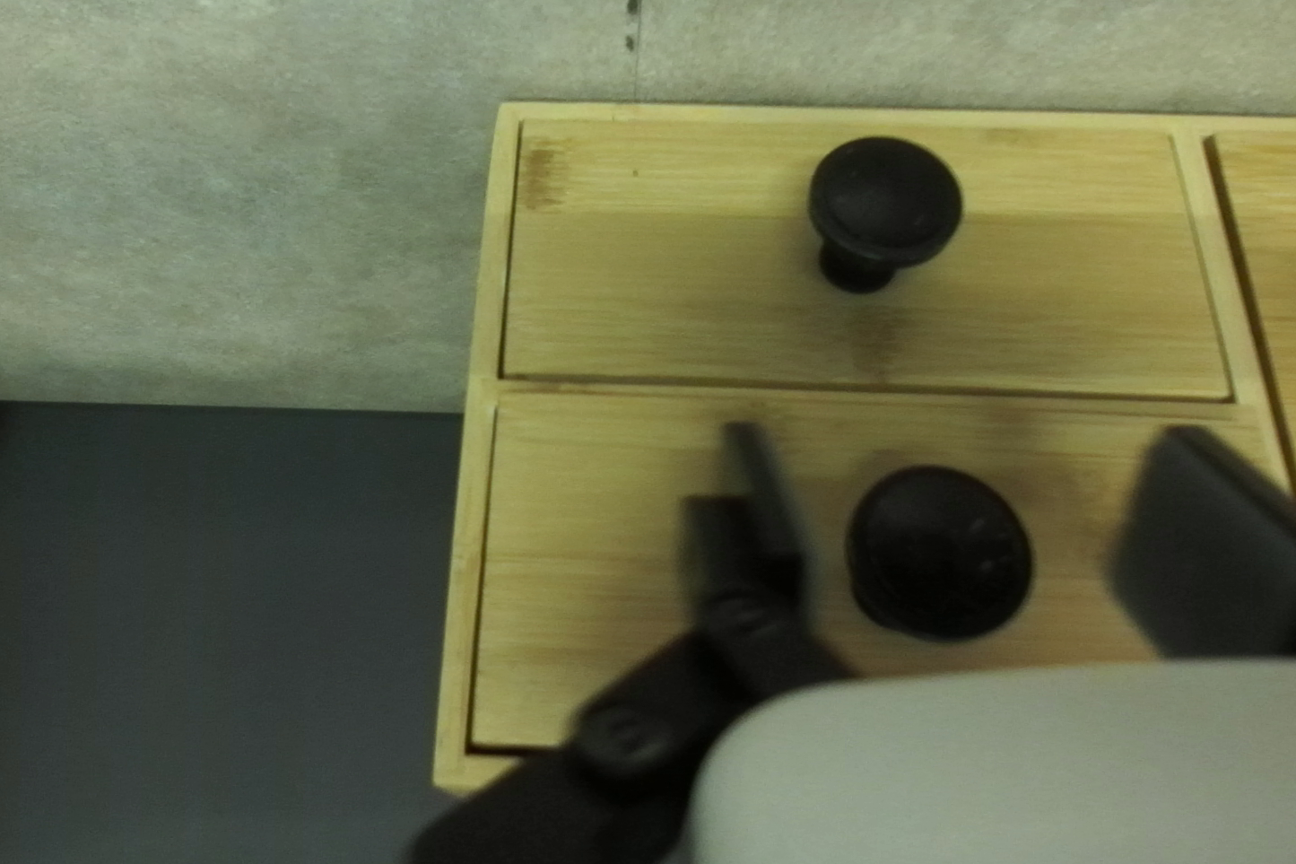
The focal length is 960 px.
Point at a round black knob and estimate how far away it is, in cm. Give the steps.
Pixel: (886, 194)
Opposite edges: (813, 226), (960, 195)
Span in pixels = sqrt((960 - 813)**2 + (226 - 195)**2) = 150 px
True span ~ 3.0 cm
Depth = focal length * true span / span in pixels = 960 * 3.0 / 150 = 19.2 cm
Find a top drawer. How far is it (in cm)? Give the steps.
Pixel: (665, 284)
Opposite edges: (511, 245), (1200, 265)
Span in pixels = sqrt((1200 - 511)**2 + (265 - 245)**2) = 689 px
True span ~ 15.2 cm
Depth = focal length * true span / span in pixels = 960 * 15.2 / 689 = 21.2 cm
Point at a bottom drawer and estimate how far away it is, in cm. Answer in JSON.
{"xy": [605, 457], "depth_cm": 19.3}
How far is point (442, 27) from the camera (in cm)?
22.1
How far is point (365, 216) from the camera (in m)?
0.29
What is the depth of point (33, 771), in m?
0.41
